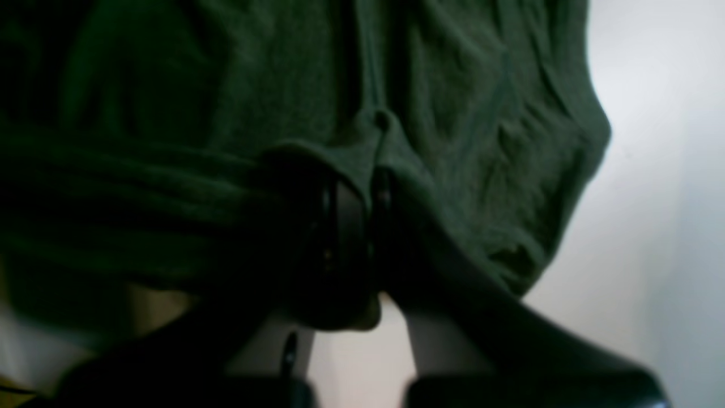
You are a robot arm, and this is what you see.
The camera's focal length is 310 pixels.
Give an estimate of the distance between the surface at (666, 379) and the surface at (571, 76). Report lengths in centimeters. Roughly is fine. 22
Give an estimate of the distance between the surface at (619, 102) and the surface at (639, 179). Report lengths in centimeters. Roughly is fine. 6
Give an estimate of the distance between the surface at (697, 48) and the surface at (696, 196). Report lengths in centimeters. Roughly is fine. 11
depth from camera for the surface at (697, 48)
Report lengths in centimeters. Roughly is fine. 23
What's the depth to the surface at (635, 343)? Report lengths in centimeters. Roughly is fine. 21
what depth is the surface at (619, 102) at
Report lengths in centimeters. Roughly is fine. 22
